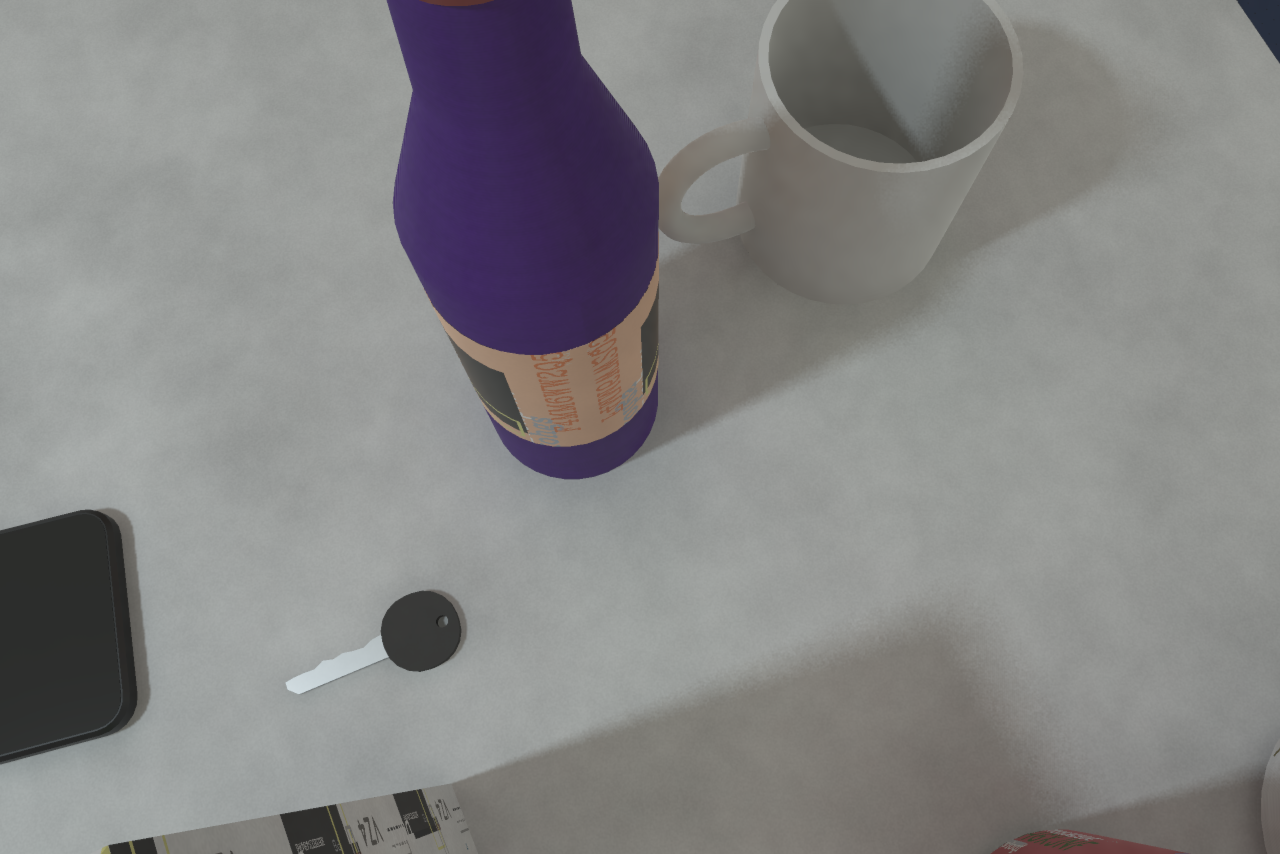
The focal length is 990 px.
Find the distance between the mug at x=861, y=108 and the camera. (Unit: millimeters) 371 mm
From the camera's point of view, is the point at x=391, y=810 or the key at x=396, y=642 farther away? the key at x=396, y=642
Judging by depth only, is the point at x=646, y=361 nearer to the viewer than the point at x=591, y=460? yes
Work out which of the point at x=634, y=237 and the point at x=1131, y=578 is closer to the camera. the point at x=634, y=237
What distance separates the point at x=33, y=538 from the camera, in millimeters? 332 mm
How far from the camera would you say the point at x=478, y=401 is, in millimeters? 354 mm
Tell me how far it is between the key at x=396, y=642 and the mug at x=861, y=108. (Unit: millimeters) 255 mm
